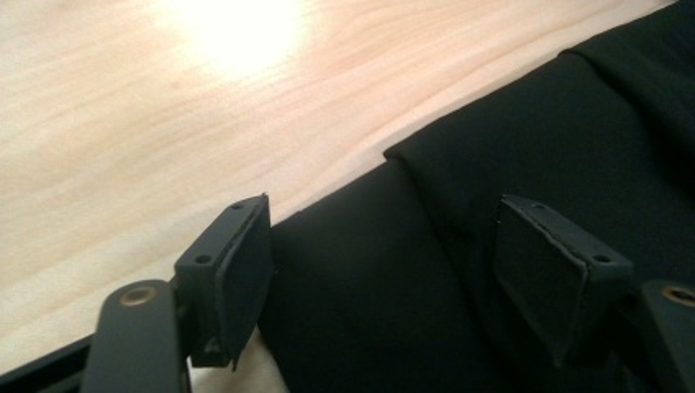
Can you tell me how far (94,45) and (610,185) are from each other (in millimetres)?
213

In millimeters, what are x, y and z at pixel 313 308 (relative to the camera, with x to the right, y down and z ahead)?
(-9, 30, 94)

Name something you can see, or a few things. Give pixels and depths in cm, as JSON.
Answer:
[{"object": "black fabric", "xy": [459, 246], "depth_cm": 10.8}]

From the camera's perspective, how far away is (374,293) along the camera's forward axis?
96 millimetres

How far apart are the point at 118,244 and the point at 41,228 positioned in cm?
2.4

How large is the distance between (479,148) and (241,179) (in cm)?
8.8

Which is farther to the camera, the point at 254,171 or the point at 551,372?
the point at 254,171

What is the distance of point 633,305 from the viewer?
66 millimetres

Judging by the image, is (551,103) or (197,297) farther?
(551,103)

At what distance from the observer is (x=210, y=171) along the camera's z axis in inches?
4.88

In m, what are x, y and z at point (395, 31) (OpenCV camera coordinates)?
(0.023, -0.079, 0.170)

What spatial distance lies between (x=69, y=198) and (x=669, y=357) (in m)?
0.15

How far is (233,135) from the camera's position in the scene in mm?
132

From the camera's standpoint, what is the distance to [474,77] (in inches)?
6.45

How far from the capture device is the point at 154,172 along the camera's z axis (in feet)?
0.40

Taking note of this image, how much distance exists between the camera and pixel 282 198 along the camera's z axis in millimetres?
111

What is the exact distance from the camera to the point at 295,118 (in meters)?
0.14

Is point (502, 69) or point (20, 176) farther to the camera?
point (502, 69)
